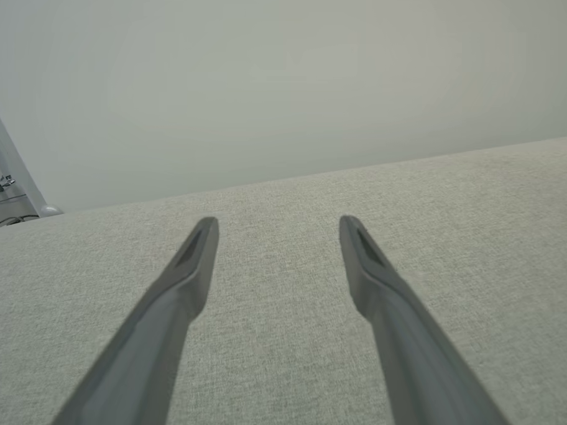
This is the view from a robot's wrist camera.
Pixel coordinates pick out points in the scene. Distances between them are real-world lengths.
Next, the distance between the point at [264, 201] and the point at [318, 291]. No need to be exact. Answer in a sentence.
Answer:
A string stretched from the point at [264, 201] to the point at [318, 291] would measure 135 mm.
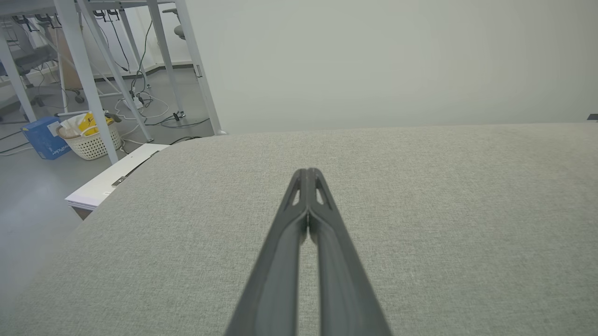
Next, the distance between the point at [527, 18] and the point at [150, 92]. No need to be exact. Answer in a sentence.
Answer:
A string stretched from the point at [527, 18] to the point at [150, 92] would measure 2654 mm.
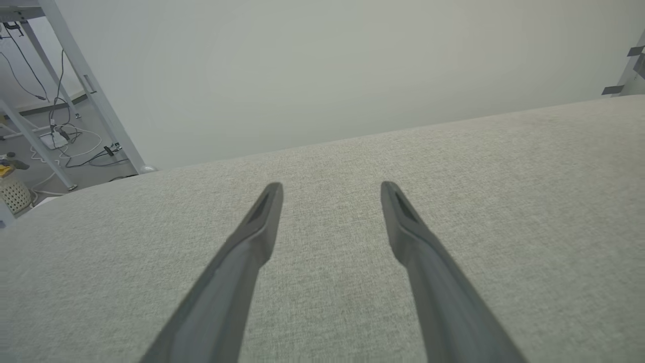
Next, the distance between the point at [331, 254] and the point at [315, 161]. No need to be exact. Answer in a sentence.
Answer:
A string stretched from the point at [331, 254] to the point at [315, 161] would measure 133 mm.
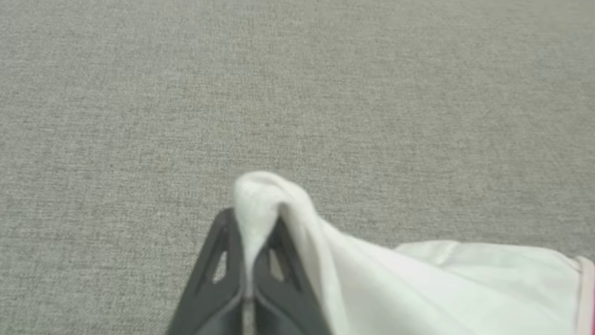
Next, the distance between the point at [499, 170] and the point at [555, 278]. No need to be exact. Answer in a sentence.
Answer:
A string stretched from the point at [499, 170] to the point at [555, 278] would measure 55 mm.
